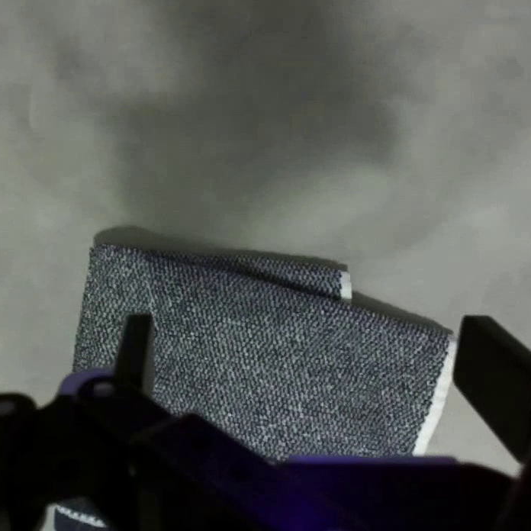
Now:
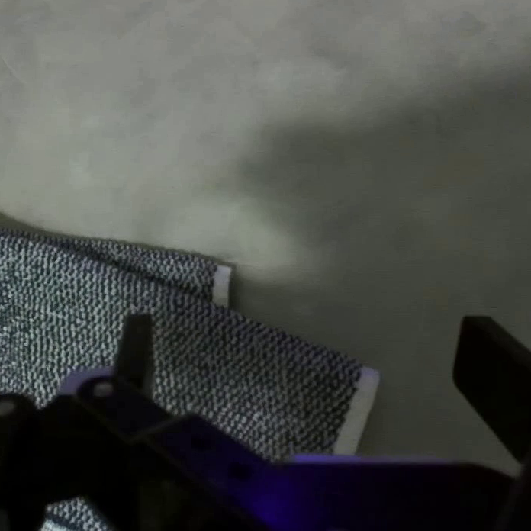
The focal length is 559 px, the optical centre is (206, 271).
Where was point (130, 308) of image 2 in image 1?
[292, 315]
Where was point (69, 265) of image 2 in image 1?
[240, 286]
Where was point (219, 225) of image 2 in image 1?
[331, 235]
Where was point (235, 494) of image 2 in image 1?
on the gripper
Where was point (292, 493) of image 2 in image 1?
on the gripper
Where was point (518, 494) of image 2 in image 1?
on the gripper
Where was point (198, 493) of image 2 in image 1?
on the gripper
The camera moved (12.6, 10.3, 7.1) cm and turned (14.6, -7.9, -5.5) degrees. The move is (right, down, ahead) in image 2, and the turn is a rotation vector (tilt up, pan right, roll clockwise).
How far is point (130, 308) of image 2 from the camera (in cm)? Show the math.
Match in image 1: (292, 315)
Lens distortion: small
Corrected for the turn = (292, 315) rotated by (-14.6, 7.9, 5.5) degrees = (369, 482)
Disparity in x = 369 - 130 = 239 px
Pixels from centre = 369 - 206 = 163 px
Depth = (focal length × move right - pixels from centre × move ahead) / disparity = (559 × 12.6 - 163 × 7.1) / 239 = (7043.4 - 1157.3) / 239 = 5886.1 / 239 = 24.6 cm
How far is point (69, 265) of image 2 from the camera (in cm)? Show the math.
Match in image 1: (240, 286)
Lens distortion: small
Corrected for the turn = (240, 286) rotated by (-14.6, 7.9, 5.5) degrees = (313, 442)
Disparity in x = 313 - 69 = 244 px
Pixels from centre = 313 - 206 = 107 px
Depth = (focal length × move right - pixels from centre × move ahead) / disparity = (559 × 12.6 - 107 × 7.1) / 244 = (7043.4 - 759.7) / 244 = 6283.7 / 244 = 25.8 cm
